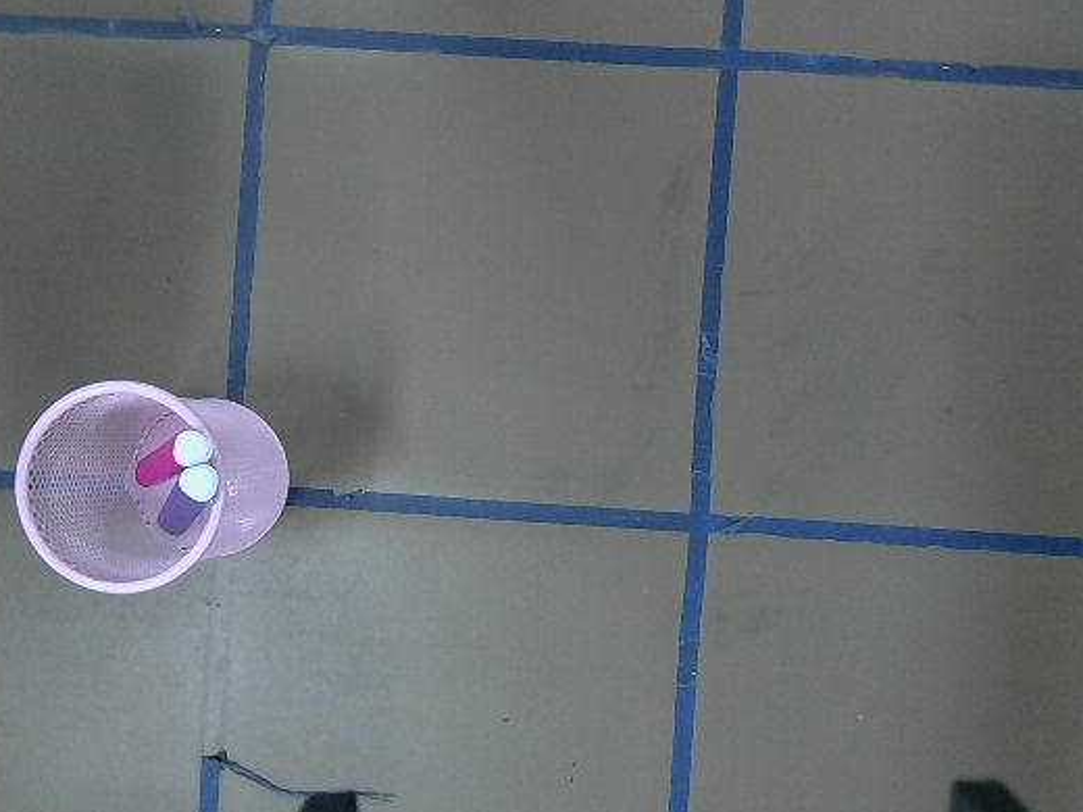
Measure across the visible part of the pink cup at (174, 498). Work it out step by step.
Actual size ≈ 11.8 cm
Opposite edges: (17, 466), (276, 519)
Apparent size = √((276 - 17)² + (519 - 466)²) = 264 px
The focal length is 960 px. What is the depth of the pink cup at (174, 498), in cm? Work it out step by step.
Distance from the camera = focal length × actual size / apparent size = 960 × 11.8 / 264 = 42.9 cm
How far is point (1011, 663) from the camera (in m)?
0.50
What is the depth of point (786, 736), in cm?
50.3
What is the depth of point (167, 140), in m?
0.50
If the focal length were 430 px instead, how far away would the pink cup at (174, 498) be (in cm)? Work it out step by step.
Distance from the camera = focal length × actual size / apparent size = 430 × 11.8 / 264 = 19.2 cm
